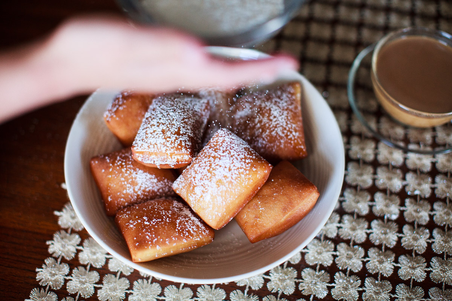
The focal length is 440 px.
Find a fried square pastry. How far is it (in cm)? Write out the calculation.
Position in the image: (222, 178)
Edge pixels: (195, 212), (248, 145)
Size in the image = sqrt((248 - 195)**2 + (212 - 145)**2) = 85 px
Real size ~ 6.7 cm
Depth = focal length * real size / size in the image = 440 * 6.7 / 85 = 34.7 cm
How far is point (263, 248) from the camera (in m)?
0.362
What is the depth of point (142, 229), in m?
0.342
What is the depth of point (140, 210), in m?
0.356
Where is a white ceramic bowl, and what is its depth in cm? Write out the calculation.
Position in the image: (231, 237)
Edge pixels: (71, 198), (339, 189)
Size in the image = sqrt((339 - 71)**2 + (198 - 189)**2) = 268 px
Real size ~ 22.4 cm
Depth = focal length * real size / size in the image = 440 * 22.4 / 268 = 36.8 cm
